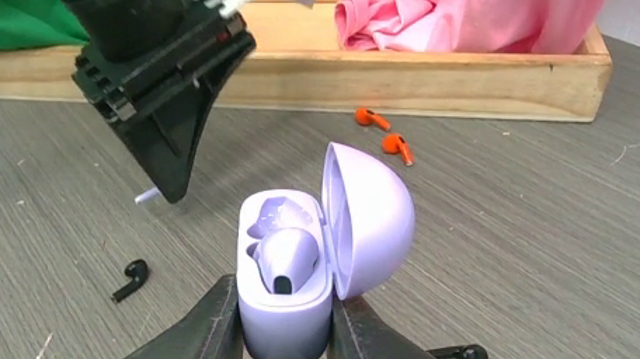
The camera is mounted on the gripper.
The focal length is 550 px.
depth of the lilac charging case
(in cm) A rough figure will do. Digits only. 11
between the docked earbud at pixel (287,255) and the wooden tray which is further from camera wooden tray
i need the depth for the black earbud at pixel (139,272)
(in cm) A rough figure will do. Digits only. 36
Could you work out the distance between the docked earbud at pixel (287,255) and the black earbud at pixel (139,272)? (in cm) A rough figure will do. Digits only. 26
